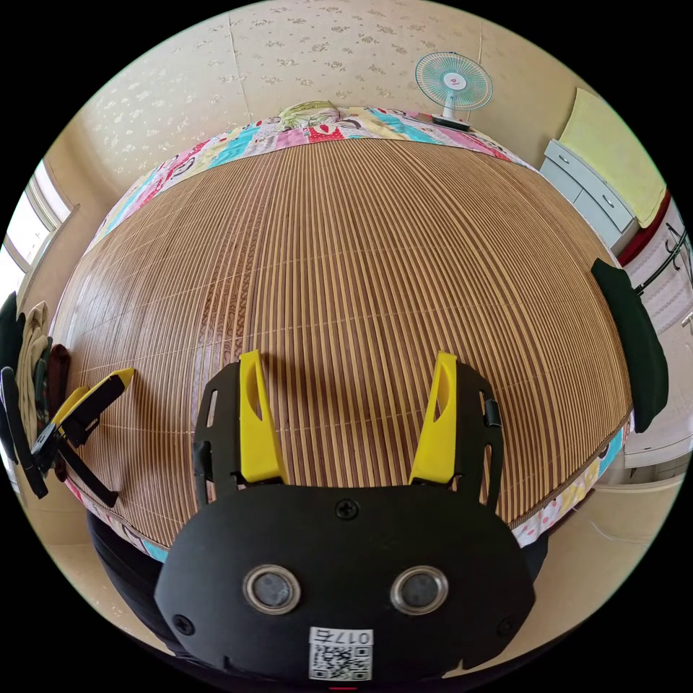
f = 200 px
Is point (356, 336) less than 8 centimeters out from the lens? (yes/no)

No

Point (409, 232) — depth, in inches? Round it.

Approx. 8 inches

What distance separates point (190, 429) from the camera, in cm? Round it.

Approx. 14 centimeters

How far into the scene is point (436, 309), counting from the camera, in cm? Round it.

Approx. 17 centimeters

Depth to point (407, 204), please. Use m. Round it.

Approx. 0.22 meters

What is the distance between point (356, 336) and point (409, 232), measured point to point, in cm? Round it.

Approx. 15 centimeters

